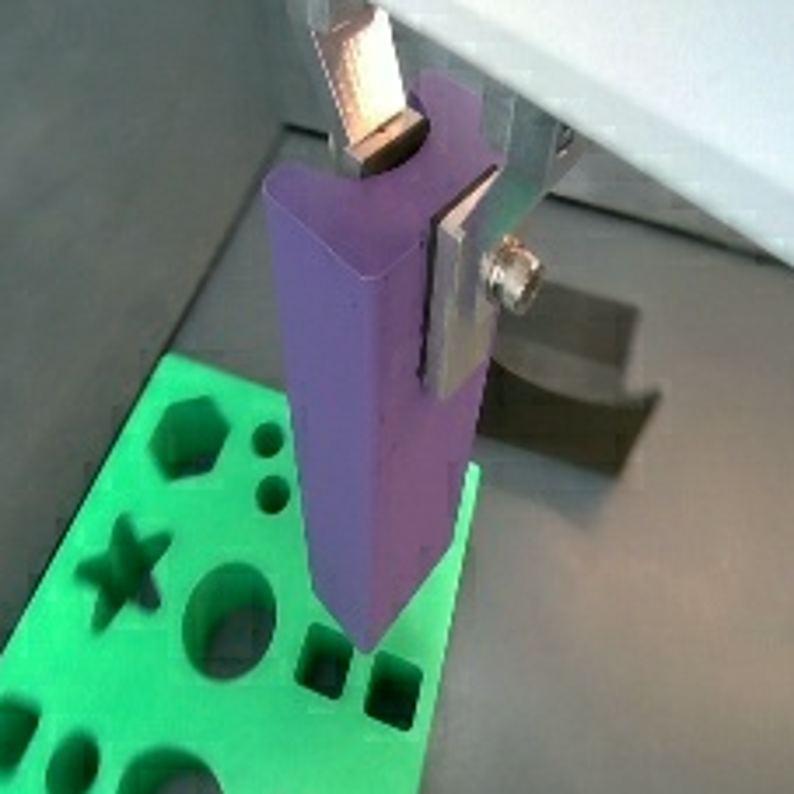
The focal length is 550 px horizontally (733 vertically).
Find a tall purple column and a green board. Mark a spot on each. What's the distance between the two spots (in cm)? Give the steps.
Tall purple column: at (379, 459), depth ≈ 15.9 cm
Green board: at (180, 631), depth ≈ 30.2 cm
Offset in the image plane ≈ 13.4 cm
Depth offset = 30.2 − 15.9 = 14.3 cm
Distance = √(offset in the image plane² + depth offset²) = √(13.4² + 14.3²) = 19.6 cm
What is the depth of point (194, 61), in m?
0.460
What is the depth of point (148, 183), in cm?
43.0
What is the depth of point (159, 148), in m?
0.436
